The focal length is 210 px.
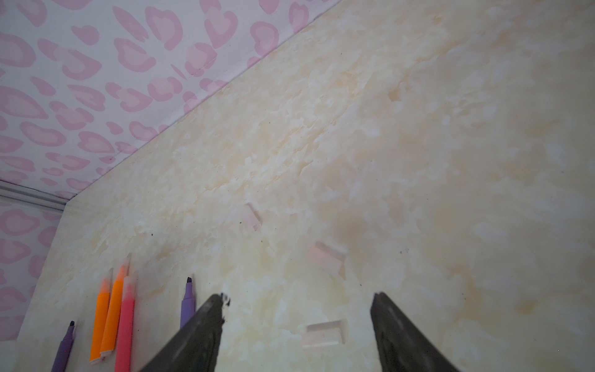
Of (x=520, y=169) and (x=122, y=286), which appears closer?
(x=520, y=169)

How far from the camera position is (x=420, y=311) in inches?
6.78

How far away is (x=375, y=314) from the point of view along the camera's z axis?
0.089 meters

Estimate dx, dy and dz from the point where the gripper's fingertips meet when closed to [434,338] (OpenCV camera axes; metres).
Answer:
(0.110, 0.060, 0.068)

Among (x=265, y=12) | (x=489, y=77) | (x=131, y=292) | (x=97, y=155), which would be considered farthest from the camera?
(x=97, y=155)

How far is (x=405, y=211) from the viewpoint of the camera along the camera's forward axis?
0.671 feet

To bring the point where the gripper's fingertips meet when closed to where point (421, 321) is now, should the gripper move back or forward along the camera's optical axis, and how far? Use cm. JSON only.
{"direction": "forward", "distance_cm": 7.5}

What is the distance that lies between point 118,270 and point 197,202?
7.84 inches

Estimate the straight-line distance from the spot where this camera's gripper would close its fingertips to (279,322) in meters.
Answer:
0.151

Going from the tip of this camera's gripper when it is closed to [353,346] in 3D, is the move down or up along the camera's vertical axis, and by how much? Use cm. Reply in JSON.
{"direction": "down", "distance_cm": 8.2}

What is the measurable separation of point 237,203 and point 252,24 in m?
0.339

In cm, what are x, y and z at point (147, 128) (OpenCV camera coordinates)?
(-38.0, -14.0, 53.3)

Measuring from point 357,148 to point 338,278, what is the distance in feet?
0.462

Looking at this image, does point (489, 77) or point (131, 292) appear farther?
point (131, 292)

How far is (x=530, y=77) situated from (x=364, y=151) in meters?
0.162

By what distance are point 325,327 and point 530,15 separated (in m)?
0.368

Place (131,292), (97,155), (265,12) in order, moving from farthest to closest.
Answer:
(97,155) > (265,12) > (131,292)

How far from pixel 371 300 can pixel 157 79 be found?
0.549 meters

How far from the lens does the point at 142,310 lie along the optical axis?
0.316 meters

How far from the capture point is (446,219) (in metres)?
0.187

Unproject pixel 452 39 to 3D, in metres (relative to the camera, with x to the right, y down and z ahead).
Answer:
(0.189, -0.166, 0.250)

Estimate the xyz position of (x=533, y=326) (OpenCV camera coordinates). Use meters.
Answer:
(0.164, 0.090, 0.143)

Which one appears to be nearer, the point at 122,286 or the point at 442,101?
the point at 442,101

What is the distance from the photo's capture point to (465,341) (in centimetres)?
15.4

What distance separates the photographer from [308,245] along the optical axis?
0.236m

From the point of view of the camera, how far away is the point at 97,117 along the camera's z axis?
48.4 centimetres

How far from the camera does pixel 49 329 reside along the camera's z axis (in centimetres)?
41.2
